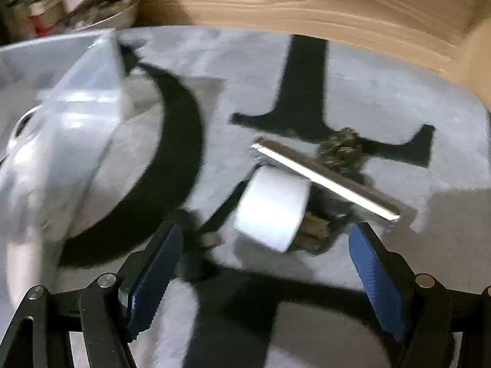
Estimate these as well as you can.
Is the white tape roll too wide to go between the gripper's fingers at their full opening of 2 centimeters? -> yes
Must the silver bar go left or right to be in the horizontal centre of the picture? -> left
